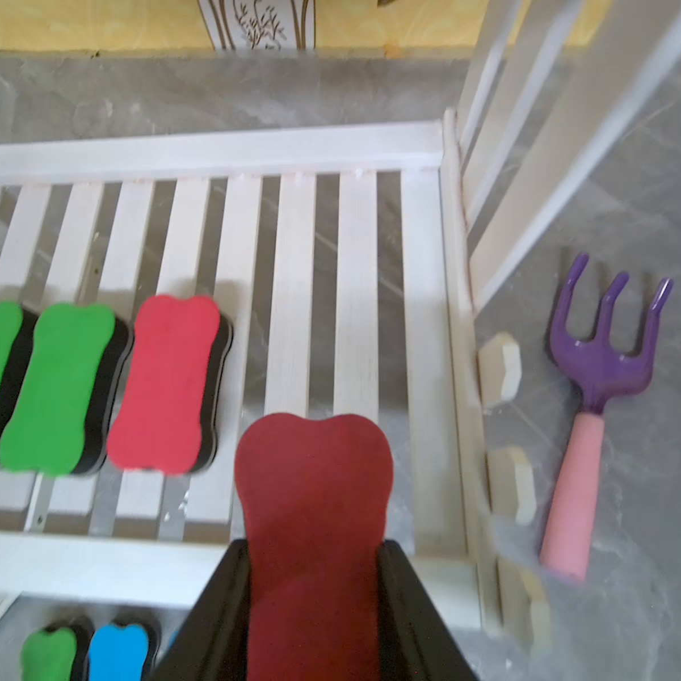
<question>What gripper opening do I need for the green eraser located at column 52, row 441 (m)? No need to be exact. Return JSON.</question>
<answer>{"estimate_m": 0.04}</answer>
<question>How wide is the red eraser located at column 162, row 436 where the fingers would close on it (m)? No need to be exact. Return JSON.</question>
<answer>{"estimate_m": 0.04}</answer>
